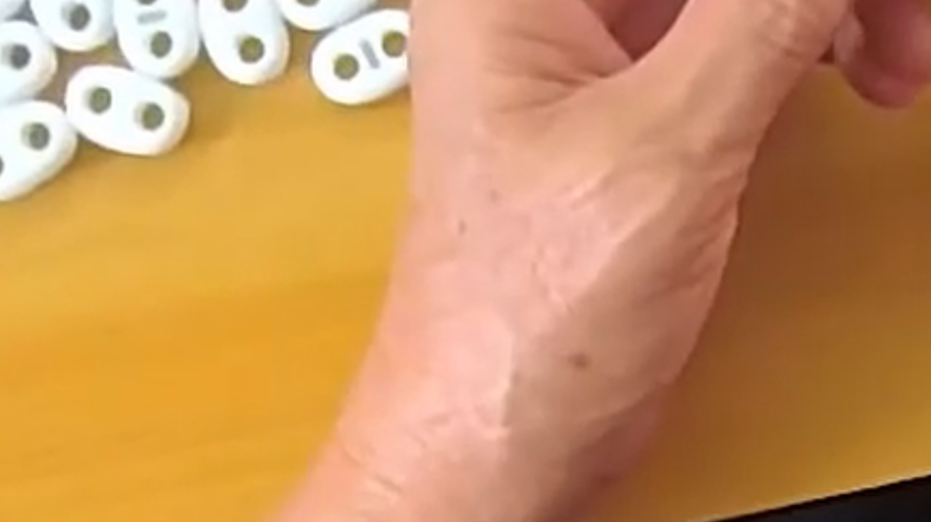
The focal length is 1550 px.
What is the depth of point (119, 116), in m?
0.291
